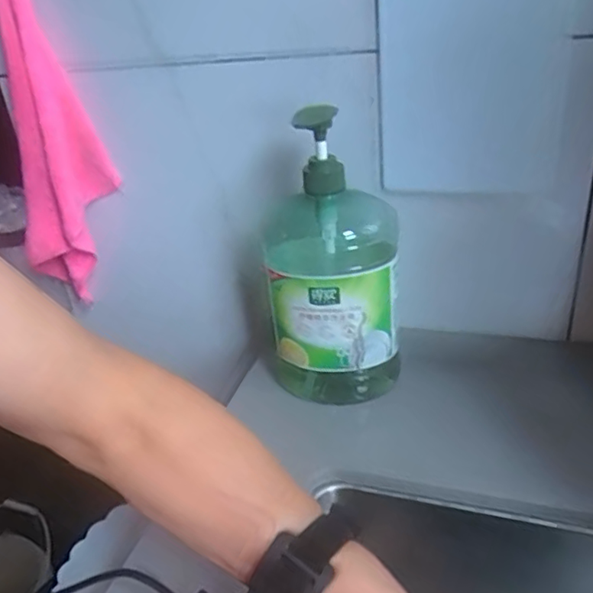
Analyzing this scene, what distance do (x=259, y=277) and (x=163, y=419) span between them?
298 millimetres

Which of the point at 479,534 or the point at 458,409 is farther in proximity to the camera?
the point at 458,409

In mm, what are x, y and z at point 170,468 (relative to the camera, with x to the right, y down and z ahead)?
(-72, 98, 323)

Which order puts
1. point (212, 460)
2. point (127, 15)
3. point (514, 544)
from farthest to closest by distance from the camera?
1. point (127, 15)
2. point (514, 544)
3. point (212, 460)

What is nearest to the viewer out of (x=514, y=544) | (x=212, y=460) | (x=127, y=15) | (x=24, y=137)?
(x=212, y=460)

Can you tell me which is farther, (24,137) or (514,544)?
(24,137)

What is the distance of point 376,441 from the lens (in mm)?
588

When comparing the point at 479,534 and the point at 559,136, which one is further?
the point at 559,136

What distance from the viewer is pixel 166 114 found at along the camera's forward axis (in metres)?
0.591

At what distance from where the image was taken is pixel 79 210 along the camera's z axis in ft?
2.055

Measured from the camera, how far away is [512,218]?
1.716 feet

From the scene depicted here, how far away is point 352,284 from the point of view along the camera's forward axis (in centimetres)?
48.5

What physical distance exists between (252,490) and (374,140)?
13.70 inches

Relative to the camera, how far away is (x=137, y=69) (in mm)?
580

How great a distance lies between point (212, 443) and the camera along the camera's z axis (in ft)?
1.075

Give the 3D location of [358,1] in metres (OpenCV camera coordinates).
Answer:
(0.052, -0.245, 0.469)

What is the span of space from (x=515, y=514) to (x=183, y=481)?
0.273 m

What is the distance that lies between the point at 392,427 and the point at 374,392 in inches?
1.76

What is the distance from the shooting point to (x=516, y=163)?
2.253ft

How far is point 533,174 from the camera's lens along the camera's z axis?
0.688 m

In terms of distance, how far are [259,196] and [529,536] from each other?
1.270ft

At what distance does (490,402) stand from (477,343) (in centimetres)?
6.3

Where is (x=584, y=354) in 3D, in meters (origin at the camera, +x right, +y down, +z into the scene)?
(0.280, 0.056, 0.548)
